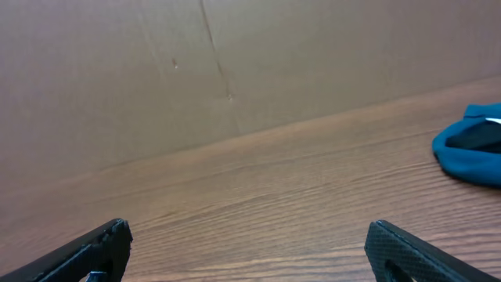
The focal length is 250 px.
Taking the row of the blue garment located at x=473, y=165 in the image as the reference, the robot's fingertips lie below it.
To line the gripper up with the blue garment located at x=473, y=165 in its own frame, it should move 26.8 cm to the right and 8.1 cm down.
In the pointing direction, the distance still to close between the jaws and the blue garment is 19.1 cm.
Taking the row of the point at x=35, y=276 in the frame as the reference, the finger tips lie above it.
